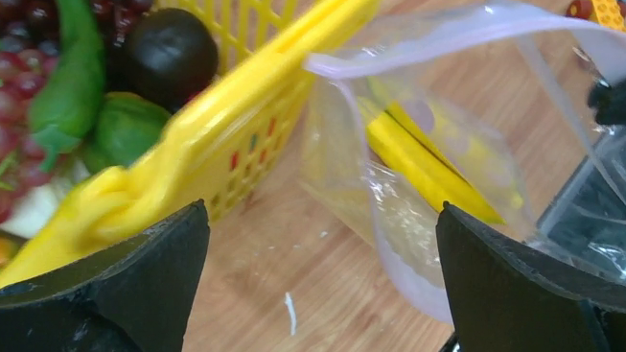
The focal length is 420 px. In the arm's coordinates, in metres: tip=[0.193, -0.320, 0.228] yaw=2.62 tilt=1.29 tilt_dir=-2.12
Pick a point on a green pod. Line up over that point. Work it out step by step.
Green pod: at (71, 74)
Spot straight below the gripper: (292, 284)
Gap right in the image ≈ -0.137 m
Gap up in the image ≈ 0.094 m
Image right, in the arm's axes = (cos(yaw), sin(yaw)) = (cos(2.62), sin(2.62)) = (-0.867, 0.498)
Image up, in the arm's axes = (-sin(yaw), cos(yaw)) = (-0.498, -0.867)
Move = gap right × image right + gap up × image up = -0.137 × (-0.867, 0.498) + 0.094 × (-0.498, -0.867) = (0.072, -0.150) m
New position = tip + move = (0.193, -0.320) + (0.072, -0.150) = (0.265, -0.470) m
Length of the move = √(0.072² + (-0.150)²) = 0.166 m
Already lined up (within 0.02 m)? 0.166 ≥ 0.02, so no
